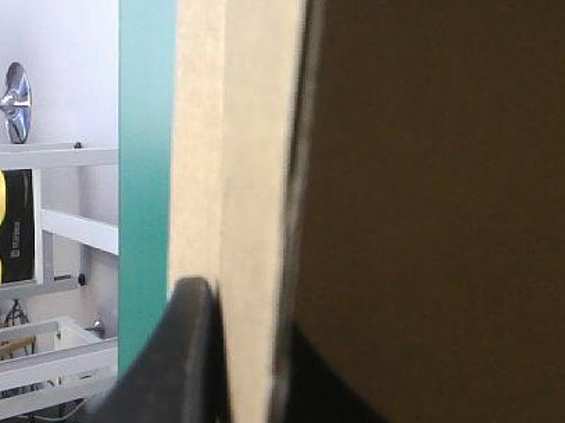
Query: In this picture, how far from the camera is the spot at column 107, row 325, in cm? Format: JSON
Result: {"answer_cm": 343.7}
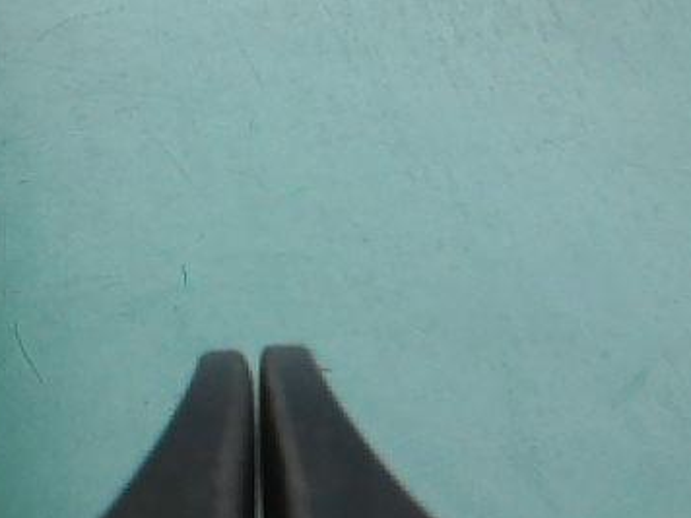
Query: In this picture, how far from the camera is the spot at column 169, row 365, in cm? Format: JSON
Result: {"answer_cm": 28.8}
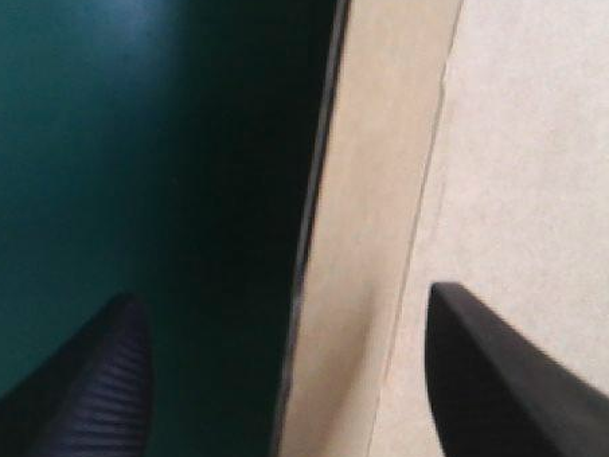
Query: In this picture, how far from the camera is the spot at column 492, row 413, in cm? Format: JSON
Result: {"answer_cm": 9.2}
